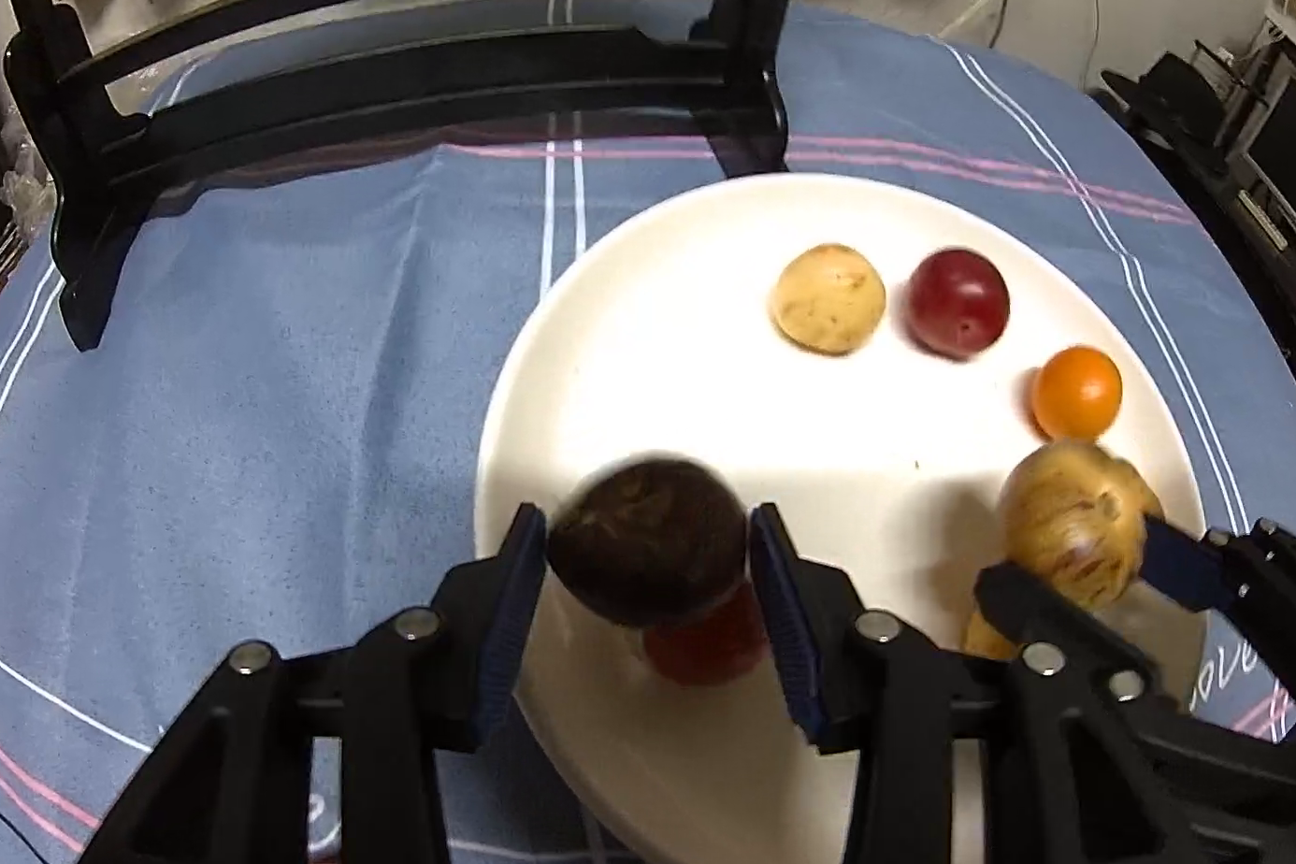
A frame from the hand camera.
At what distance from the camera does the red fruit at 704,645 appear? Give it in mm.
Somewhere near 118 millimeters.
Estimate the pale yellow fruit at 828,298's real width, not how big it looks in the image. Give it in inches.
1.4 inches, roughly.
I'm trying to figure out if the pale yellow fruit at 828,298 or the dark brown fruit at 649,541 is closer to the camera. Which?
The closer one is the dark brown fruit.
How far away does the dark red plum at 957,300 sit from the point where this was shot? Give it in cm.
It's roughly 17.7 centimeters from the lens.
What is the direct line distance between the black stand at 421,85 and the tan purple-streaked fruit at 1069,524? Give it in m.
That's roughly 0.281 meters.
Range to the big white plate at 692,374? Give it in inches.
Around 7.3 inches.
